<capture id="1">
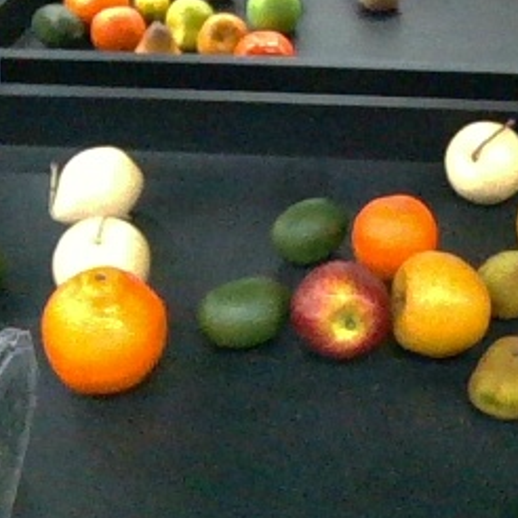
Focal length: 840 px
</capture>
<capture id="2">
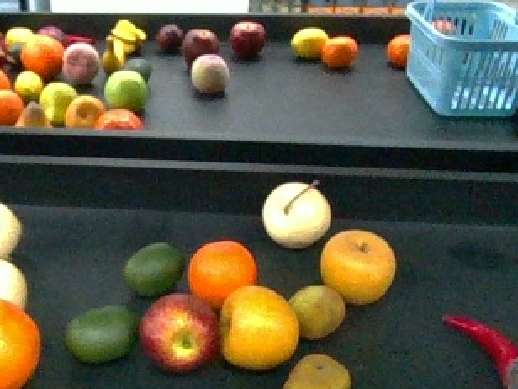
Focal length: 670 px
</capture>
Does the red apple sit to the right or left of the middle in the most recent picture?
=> Left.
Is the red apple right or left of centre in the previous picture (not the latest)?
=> Right.
